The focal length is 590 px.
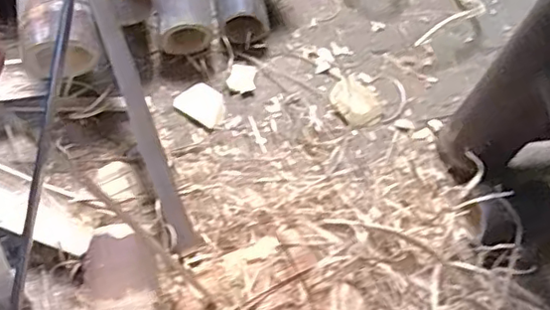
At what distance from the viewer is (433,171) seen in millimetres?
688

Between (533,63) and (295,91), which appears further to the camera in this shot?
(295,91)

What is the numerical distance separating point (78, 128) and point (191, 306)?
9.40 inches

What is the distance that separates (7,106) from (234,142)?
264mm

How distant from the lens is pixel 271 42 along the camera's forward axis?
73.4cm

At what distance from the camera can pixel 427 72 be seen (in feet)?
2.45

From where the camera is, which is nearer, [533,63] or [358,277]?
[533,63]

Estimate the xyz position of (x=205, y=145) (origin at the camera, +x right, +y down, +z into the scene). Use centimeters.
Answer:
(-8.1, -1.1, 67.6)

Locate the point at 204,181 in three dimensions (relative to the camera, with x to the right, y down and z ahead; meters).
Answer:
(-0.080, 0.029, 0.658)

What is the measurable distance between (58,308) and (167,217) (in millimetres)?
140

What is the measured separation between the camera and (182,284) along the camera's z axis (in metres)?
0.57

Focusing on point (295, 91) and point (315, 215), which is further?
point (295, 91)

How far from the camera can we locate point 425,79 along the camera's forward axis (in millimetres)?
742

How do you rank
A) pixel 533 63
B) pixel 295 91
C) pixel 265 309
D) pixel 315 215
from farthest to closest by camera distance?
pixel 295 91 > pixel 315 215 > pixel 265 309 > pixel 533 63

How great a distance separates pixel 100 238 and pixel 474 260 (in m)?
0.37

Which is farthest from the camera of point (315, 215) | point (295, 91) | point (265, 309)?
point (295, 91)

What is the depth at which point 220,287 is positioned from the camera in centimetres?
57.4

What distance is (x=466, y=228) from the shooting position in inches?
25.46

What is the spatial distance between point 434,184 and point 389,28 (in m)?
0.21

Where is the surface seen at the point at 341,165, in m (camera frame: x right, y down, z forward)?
(0.072, 0.010, 0.681)

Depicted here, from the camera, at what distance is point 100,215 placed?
0.61 m

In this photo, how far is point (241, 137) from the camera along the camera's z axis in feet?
2.24

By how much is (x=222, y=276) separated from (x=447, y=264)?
0.22 metres
